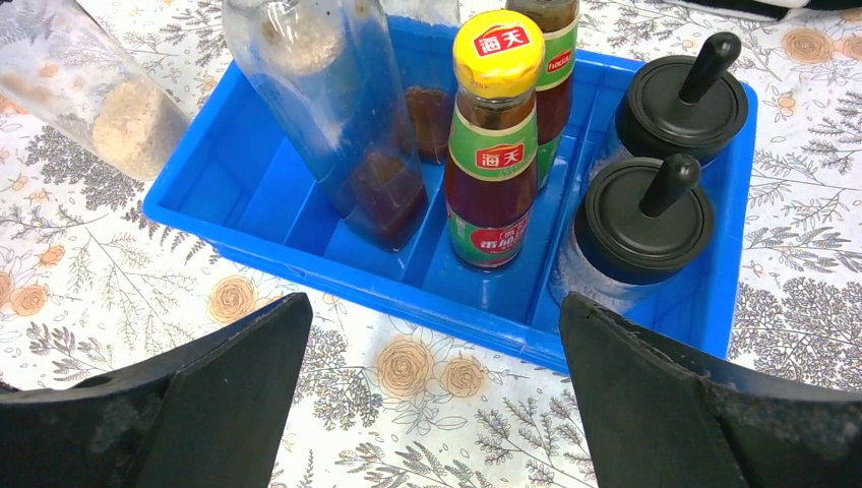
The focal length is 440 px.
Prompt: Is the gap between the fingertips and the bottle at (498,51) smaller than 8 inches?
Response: Yes.

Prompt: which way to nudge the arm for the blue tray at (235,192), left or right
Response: Left.

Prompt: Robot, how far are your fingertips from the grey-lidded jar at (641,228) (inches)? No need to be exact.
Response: 5 inches.

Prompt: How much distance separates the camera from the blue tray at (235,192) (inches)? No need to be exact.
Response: 13 inches.

